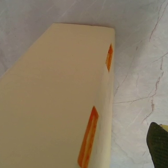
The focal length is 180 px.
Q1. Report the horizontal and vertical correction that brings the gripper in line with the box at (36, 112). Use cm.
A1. 1.1 left, 3.3 up

